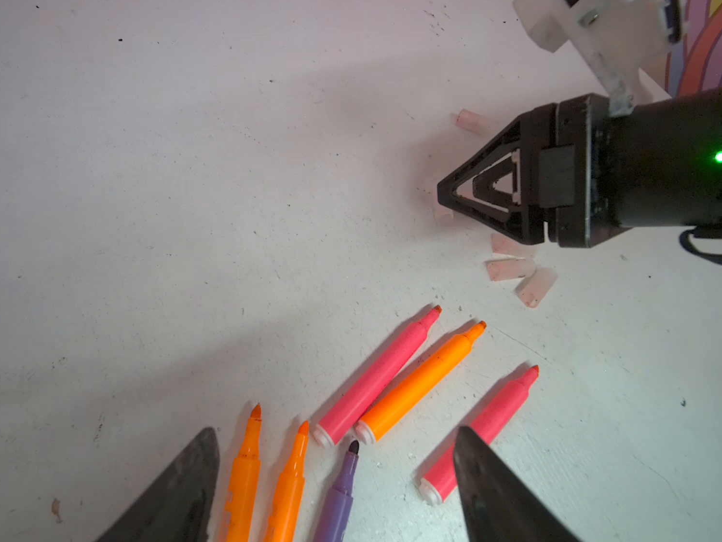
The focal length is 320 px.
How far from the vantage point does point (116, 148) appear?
0.769 feet

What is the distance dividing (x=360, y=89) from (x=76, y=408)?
0.339 metres

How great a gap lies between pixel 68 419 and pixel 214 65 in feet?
0.964

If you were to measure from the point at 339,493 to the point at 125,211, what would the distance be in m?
0.223

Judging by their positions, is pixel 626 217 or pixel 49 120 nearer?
pixel 626 217

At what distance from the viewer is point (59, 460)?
156 mm

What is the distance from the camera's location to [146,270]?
205mm

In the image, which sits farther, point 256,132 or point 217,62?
point 217,62

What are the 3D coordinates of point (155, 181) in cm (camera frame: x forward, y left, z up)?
(23.3, 15.8, 6.4)

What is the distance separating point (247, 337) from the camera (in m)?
0.207

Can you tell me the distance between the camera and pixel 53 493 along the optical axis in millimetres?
151

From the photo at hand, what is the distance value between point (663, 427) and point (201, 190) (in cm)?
38.8

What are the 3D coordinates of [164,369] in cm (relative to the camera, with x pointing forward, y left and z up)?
(18.5, 11.8, -5.5)

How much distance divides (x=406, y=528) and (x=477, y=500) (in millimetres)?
133

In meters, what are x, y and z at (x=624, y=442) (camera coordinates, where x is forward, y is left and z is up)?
(0.250, -0.186, -0.114)

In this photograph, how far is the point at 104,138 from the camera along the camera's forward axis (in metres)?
0.235

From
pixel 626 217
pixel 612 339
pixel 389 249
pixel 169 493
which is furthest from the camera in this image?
pixel 612 339

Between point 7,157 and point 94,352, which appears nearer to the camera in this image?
point 94,352

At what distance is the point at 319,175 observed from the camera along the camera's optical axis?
0.277 m

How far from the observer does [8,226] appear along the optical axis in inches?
7.50

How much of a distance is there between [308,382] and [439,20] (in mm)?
463

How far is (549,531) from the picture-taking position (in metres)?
0.065

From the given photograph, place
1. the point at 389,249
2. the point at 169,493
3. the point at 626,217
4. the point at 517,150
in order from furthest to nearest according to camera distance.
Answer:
the point at 389,249 → the point at 517,150 → the point at 626,217 → the point at 169,493
